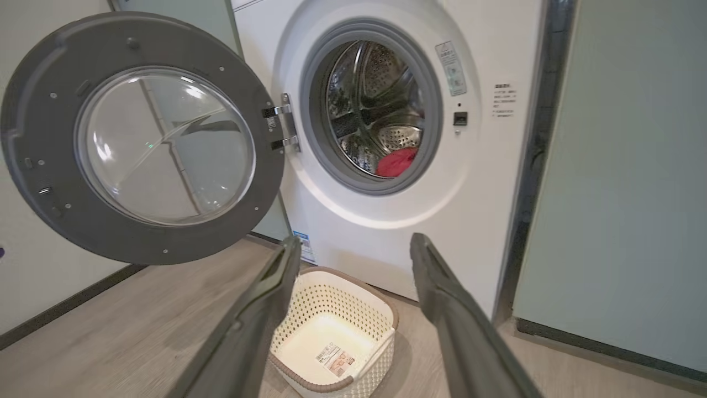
Any idea how far the steel drum at pixel x=380, y=111 is from the dark skirting board at pixel x=67, y=309? A rough figure will do. Tell me briefly.
Answer: Close to 1265 millimetres.
How far do you reckon the spot at x=380, y=74 is from the spot at x=627, y=139? A rough figure will do. Answer in a sentence.
Answer: I get 653 millimetres.
Are the camera and the dark skirting board at pixel x=67, y=309 separated by more than 610 millimetres? (yes/no)
Answer: yes
Estimate depth: the steel drum at pixel x=380, y=111. A rough figure will do. Tell me briefly.
Answer: Close to 893 millimetres.
i need the depth for the spot at x=358, y=258
A rough figure will do. Tell me briefly.
Answer: 748 millimetres or so.
Is the gap between the camera and the spot at x=107, y=102 smaller than 910 millimetres? (yes/no)
Answer: yes
